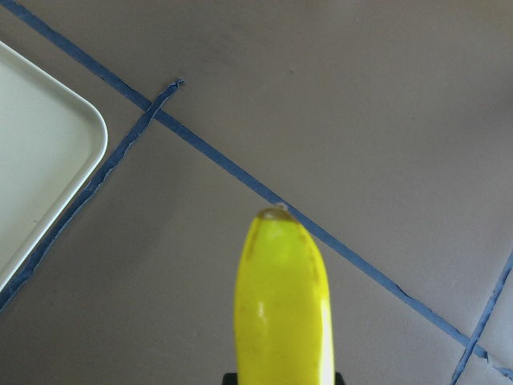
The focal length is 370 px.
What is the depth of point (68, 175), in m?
0.298
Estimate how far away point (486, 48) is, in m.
0.421
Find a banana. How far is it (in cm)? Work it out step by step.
Position in the image: (282, 312)
Edge pixels: (235, 298), (329, 294)
Size in the image = √((329 - 235)² + (298 - 294)²) = 94 px
Physical size ≈ 3.7 cm
Distance = focal length × physical size / size in the image = 370 × 3.7 / 94 = 14.6 cm
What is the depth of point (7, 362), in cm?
28.5
